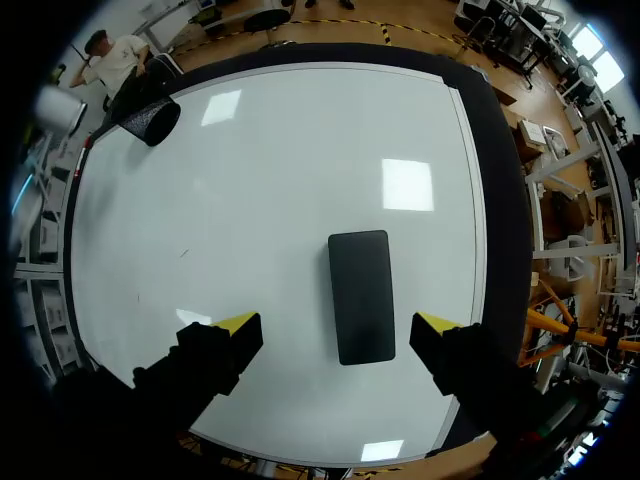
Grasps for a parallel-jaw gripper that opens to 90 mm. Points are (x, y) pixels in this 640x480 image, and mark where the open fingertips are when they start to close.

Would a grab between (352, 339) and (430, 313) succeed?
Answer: No

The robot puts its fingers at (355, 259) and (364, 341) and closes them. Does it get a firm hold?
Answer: No

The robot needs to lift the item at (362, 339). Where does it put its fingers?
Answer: [[321, 299], [396, 290]]

